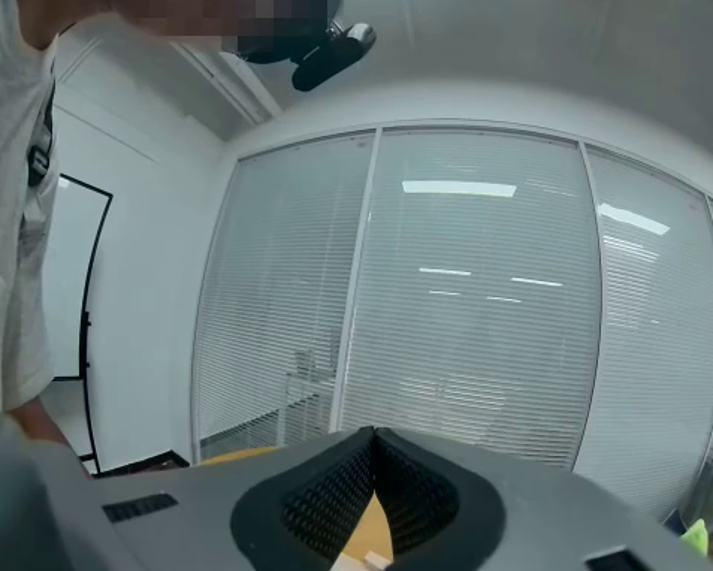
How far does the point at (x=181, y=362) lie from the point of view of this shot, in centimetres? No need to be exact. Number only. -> 145
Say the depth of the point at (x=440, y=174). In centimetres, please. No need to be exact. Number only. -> 105
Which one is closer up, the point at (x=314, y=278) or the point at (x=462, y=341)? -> point at (x=462, y=341)
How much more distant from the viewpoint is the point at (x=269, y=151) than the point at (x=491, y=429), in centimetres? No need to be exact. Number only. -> 81
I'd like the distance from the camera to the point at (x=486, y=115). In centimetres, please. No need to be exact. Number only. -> 102
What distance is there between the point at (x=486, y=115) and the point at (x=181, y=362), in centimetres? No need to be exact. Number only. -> 263
